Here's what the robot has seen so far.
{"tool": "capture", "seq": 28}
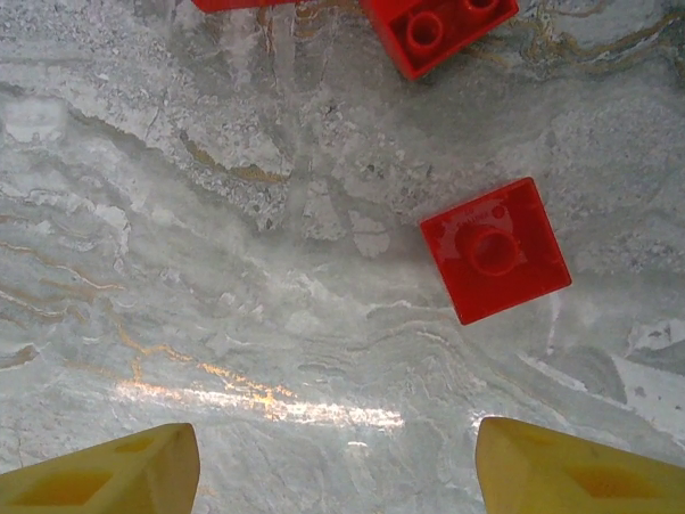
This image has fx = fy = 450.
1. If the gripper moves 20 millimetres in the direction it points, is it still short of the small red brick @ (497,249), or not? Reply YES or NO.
YES
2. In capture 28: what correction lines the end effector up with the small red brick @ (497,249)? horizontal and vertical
right 44 millimetres / up 26 millimetres
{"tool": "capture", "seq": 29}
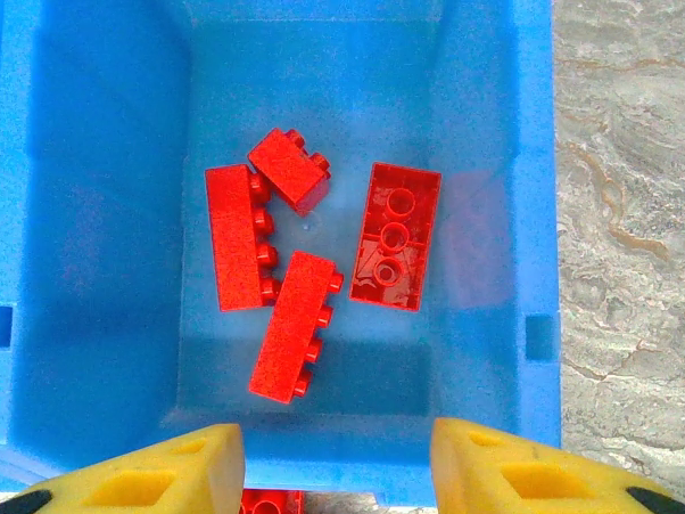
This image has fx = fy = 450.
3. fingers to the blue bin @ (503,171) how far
approx. 86 millimetres
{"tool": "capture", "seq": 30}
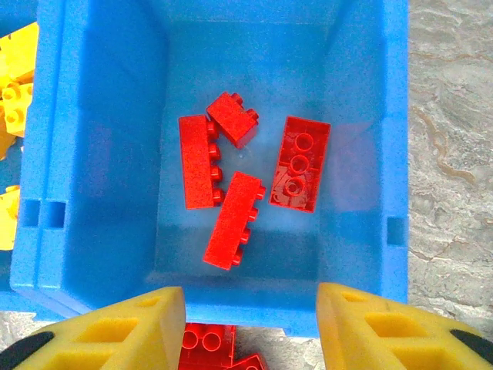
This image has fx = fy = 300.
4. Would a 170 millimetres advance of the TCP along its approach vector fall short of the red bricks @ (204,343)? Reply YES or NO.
NO
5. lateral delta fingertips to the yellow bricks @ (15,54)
left 166 millimetres
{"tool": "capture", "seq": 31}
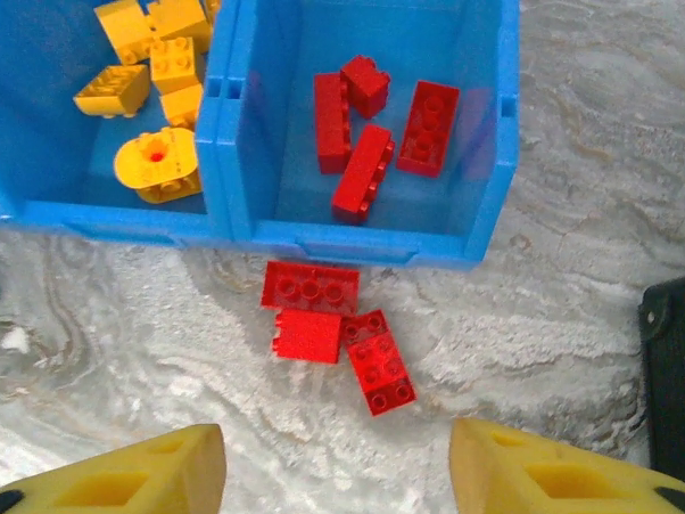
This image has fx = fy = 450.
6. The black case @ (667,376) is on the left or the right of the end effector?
right
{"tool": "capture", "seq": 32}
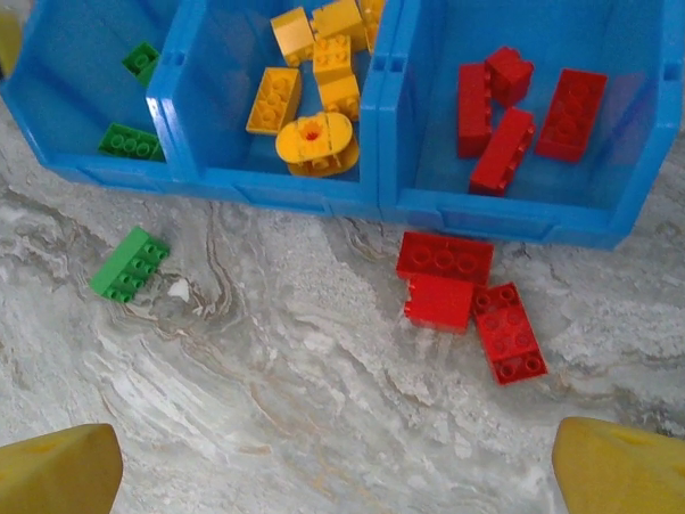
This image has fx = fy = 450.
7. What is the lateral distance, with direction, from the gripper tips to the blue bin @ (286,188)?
left 33 millimetres
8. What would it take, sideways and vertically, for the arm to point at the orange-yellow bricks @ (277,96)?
left 48 millimetres / up 47 millimetres
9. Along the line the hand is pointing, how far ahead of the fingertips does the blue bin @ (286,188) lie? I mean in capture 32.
approx. 249 millimetres
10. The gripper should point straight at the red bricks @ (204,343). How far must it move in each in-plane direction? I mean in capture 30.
left 31 millimetres / down 116 millimetres
